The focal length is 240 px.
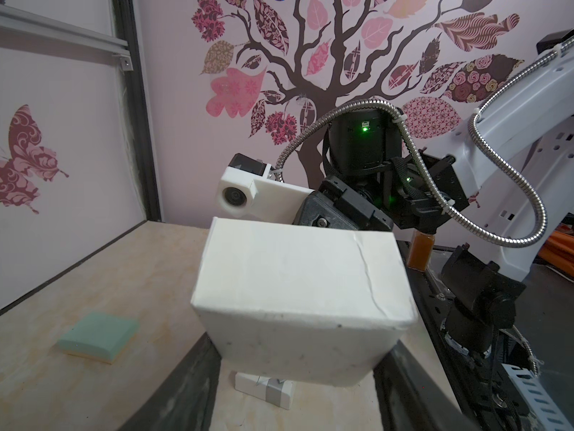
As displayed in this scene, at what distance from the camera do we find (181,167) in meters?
0.715

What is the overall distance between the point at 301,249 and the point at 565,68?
1.150 feet

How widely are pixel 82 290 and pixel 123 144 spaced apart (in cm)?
36.7

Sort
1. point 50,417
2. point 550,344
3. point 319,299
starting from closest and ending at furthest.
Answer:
point 319,299, point 50,417, point 550,344

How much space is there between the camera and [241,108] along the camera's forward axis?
2.047 ft

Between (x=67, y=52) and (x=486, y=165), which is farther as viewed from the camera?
(x=67, y=52)

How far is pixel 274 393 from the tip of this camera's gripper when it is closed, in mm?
269

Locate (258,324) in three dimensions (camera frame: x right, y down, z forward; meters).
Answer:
(-0.008, 0.030, 0.072)

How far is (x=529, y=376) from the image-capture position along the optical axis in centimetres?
36.5

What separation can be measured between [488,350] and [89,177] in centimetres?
85.2

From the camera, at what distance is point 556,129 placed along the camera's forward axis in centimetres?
28.9

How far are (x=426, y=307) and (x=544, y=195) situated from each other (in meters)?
0.282

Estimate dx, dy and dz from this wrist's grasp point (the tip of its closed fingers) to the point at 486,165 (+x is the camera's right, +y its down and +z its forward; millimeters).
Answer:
(206, -96, 148)

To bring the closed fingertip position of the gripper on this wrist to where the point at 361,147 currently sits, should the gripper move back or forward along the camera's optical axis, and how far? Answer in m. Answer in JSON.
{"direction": "forward", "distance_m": 0.124}

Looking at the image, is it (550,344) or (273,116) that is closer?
(550,344)

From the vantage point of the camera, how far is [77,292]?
465 millimetres

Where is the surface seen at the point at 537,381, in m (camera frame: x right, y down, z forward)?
(0.375, 0.233, 0.360)

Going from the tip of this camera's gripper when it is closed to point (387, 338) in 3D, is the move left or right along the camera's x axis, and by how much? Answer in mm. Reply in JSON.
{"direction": "right", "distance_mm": 27}

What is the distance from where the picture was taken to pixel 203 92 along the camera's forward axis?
0.623 metres

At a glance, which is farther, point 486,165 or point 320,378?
point 486,165

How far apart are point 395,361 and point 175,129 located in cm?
74.0

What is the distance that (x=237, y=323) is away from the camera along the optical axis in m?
0.073

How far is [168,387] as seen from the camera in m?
0.067

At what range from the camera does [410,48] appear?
51.9 centimetres

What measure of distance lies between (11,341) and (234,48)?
650 mm

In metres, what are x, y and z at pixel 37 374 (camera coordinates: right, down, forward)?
(-0.328, 0.196, 0.335)

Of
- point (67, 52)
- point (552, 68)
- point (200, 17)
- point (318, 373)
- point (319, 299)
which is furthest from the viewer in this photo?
point (200, 17)
